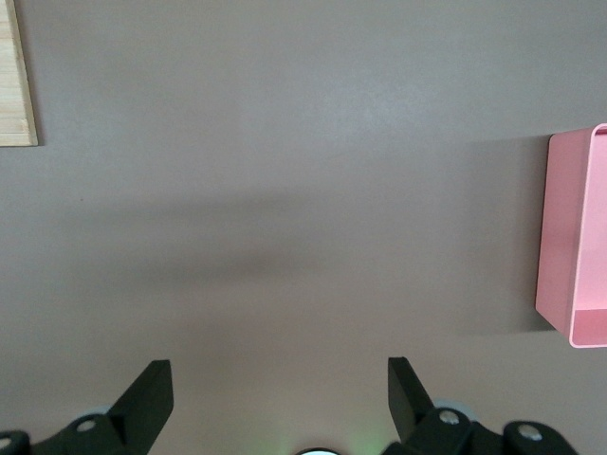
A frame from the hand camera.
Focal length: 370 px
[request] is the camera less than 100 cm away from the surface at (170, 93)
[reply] yep
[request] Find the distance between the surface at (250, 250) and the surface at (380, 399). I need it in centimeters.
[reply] Around 36.4 cm, point to point.
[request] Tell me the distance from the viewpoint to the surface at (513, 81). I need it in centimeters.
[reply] 54.8 cm, roughly.
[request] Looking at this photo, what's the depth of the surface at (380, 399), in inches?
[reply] The surface at (380, 399) sits about 26.4 in away.
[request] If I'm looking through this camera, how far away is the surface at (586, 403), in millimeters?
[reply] 664 mm or so.
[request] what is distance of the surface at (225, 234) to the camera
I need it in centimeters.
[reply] 60.8 cm.
